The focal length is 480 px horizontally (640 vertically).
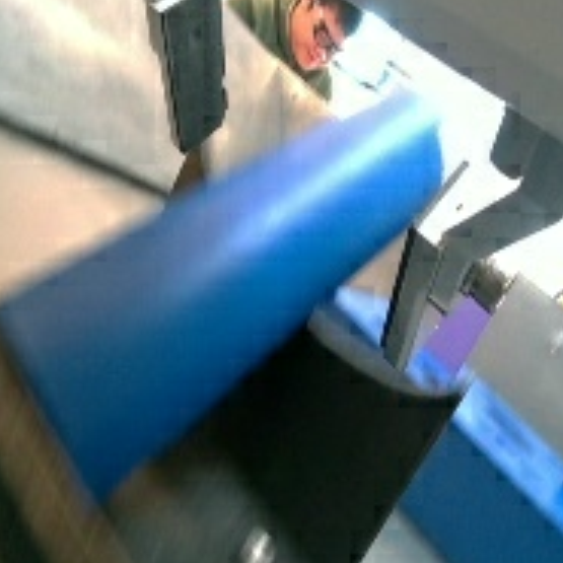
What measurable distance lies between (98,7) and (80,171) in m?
0.113

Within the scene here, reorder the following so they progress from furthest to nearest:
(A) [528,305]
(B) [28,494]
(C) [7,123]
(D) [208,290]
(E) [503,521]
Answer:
(A) [528,305] > (C) [7,123] > (E) [503,521] > (D) [208,290] > (B) [28,494]

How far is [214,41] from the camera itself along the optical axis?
0.573 feet

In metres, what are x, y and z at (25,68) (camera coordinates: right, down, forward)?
(-0.160, -0.100, 0.296)

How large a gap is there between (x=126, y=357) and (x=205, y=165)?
0.100 metres

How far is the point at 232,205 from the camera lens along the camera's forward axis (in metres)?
0.119

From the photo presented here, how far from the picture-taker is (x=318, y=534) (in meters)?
0.154

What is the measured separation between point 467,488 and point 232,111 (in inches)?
15.68

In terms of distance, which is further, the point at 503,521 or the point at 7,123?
the point at 7,123

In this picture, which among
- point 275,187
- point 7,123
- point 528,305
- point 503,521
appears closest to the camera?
point 275,187

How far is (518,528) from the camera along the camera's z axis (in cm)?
23.1

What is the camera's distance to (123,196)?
33.7cm

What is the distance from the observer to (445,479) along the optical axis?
9.66 inches

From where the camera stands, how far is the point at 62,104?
1.043 feet

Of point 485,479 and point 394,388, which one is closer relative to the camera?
point 394,388

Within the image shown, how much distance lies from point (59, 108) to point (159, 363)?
27.0 centimetres

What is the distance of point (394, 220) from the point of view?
15.4cm

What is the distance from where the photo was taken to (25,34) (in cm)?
29.9

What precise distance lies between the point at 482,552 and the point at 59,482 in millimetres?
226

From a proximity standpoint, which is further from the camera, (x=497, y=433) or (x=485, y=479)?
(x=497, y=433)

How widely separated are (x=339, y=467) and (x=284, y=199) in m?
0.069

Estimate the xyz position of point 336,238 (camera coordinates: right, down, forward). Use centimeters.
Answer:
(1.5, -0.9, 13.4)

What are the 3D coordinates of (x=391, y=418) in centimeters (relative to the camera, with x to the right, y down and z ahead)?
(3.4, 3.2, 14.6)
